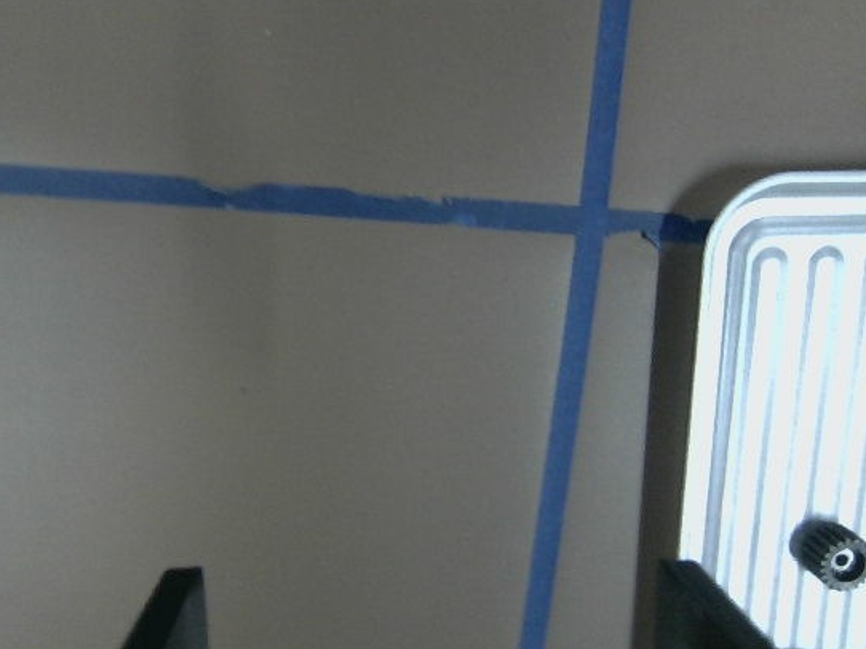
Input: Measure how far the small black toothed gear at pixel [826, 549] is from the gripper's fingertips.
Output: around 19.3 centimeters
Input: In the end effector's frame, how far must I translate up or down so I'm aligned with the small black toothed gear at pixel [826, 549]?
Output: 4.1 centimeters down
